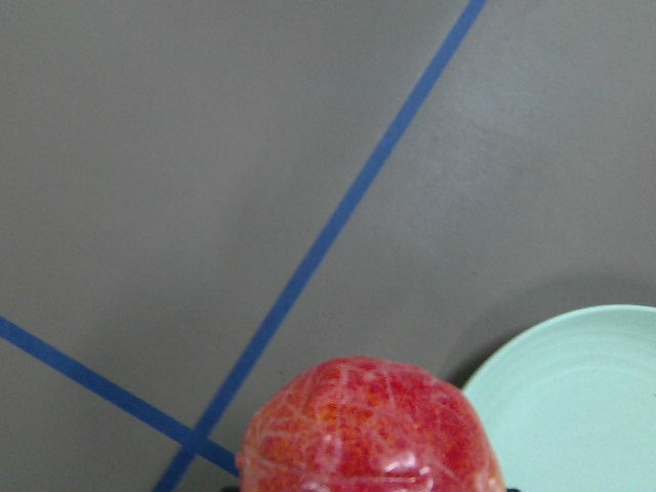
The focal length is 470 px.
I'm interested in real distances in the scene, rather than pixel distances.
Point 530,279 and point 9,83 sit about 34.3 cm from each other.
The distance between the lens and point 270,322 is 27.9 cm.
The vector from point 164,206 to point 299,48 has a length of 13.2 cm.
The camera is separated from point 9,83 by 28.5 cm.
